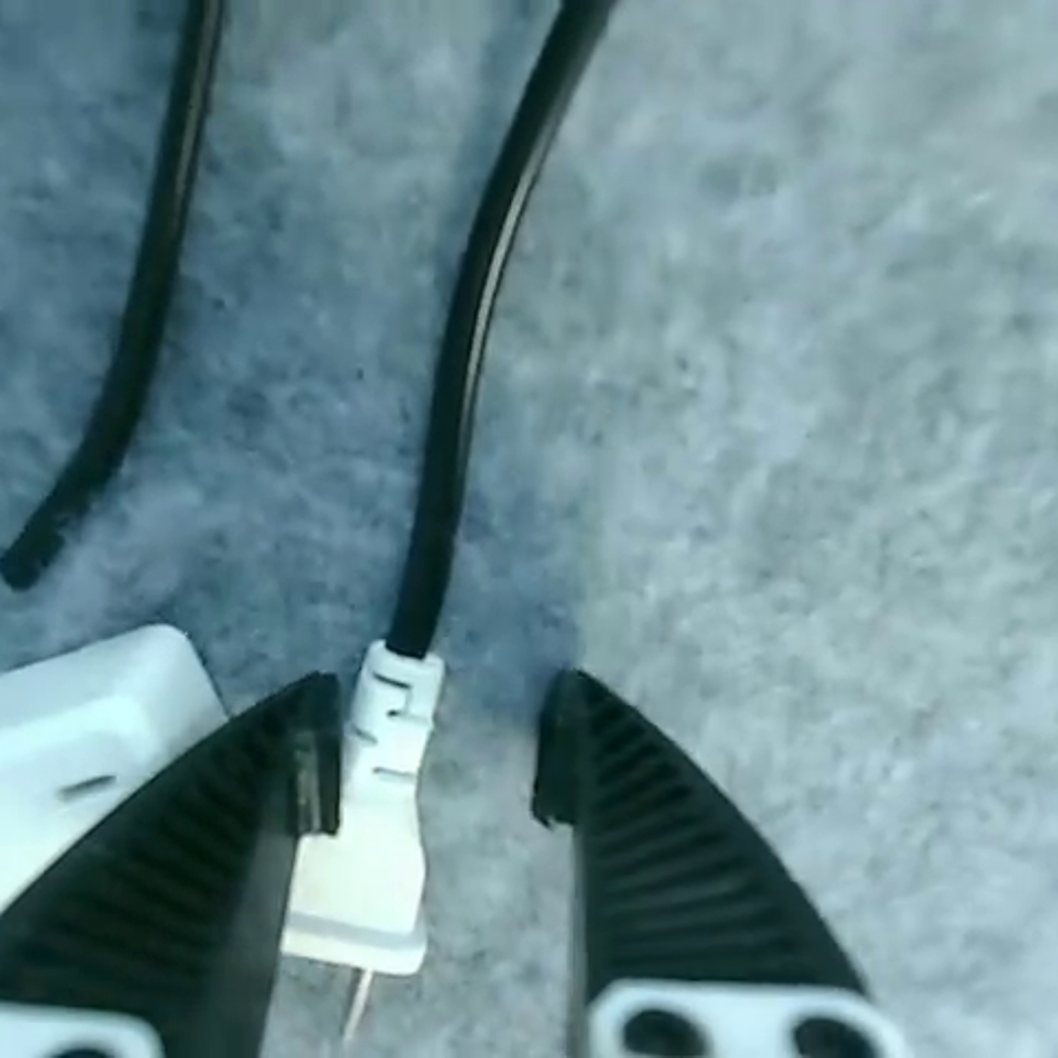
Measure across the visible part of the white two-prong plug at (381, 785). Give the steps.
Real span ~ 4.7 cm
Edges: (351, 965), (404, 657)
Span in the image = sqrt((404 - 351)**2 + (965 - 657)**2) = 313 px
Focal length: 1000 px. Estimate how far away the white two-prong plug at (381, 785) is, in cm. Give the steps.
Distance from the camera = focal length * real span / span in the image = 1000 * 4.7 / 313 = 15.0 cm
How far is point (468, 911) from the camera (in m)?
0.154
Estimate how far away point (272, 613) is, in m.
0.144
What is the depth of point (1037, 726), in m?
0.138
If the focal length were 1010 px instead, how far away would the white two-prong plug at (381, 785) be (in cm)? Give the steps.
Distance from the camera = focal length * real span / span in the image = 1010 * 4.7 / 313 = 15.2 cm
